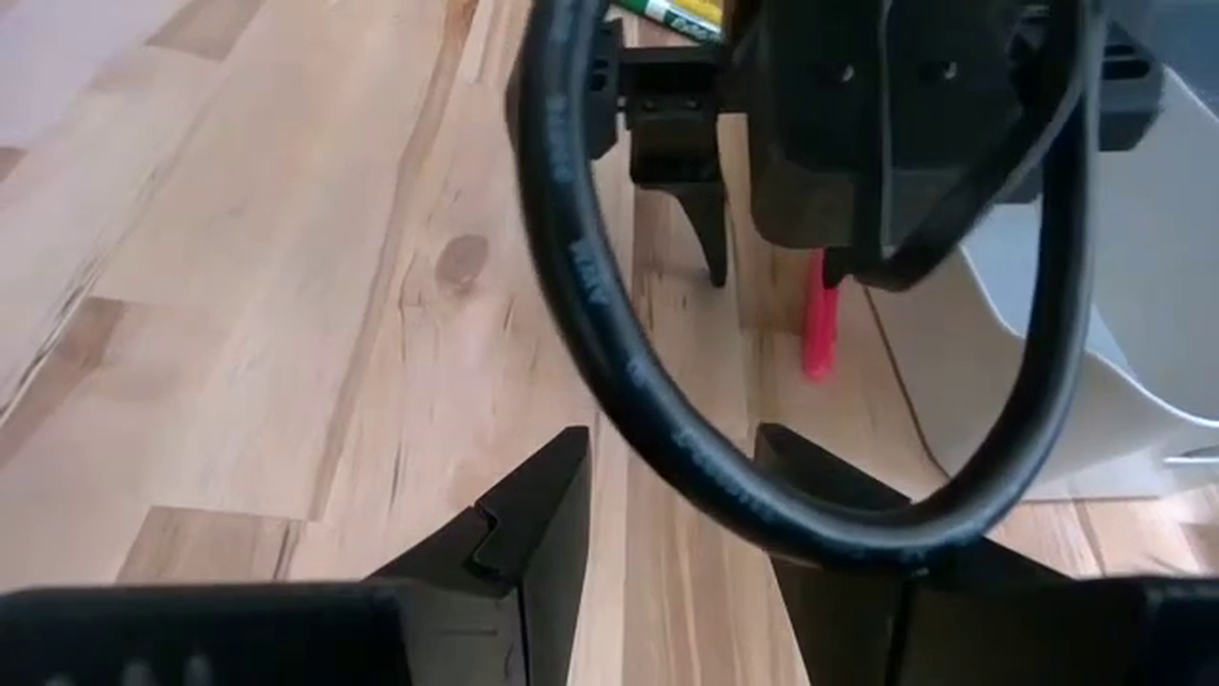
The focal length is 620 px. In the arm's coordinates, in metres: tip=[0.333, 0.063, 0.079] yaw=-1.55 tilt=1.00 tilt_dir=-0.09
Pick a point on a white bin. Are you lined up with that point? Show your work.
White bin: at (1136, 450)
Going straight down, the gripper lands at: (606, 584)
Error right in the image ≈ 0.151 m
Error up in the image ≈ 0.032 m
Image right, in the arm's axes = (cos(yaw), sin(yaw)) = (cos(-1.55), sin(-1.55)) = (0.021, -1.000)
Image up, in the arm's axes = (-sin(yaw), cos(yaw)) = (1.000, 0.021)
Move = error right × image right + error up × image up = 0.151 × (0.021, -1.000) + 0.032 × (1.000, 0.021) = (0.035, -0.150) m
Target = tip + move = (0.333, 0.063) + (0.035, -0.150) = (0.368, -0.087) m
Length of the move = √(0.035² + (-0.150)²) = 0.154 m
Lined up (within 0.02 m)? 0.154 ≥ 0.02, so no
